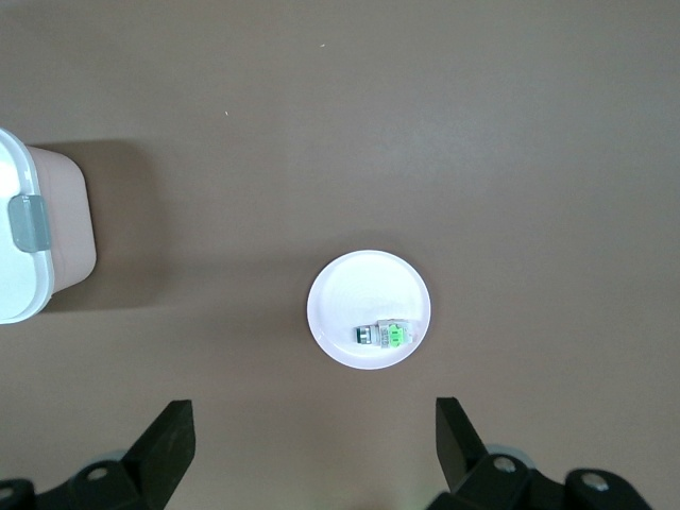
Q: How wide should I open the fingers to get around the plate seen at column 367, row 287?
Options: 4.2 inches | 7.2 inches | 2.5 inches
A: 7.2 inches
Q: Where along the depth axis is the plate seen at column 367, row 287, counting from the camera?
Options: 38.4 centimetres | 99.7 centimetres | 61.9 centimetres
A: 61.9 centimetres
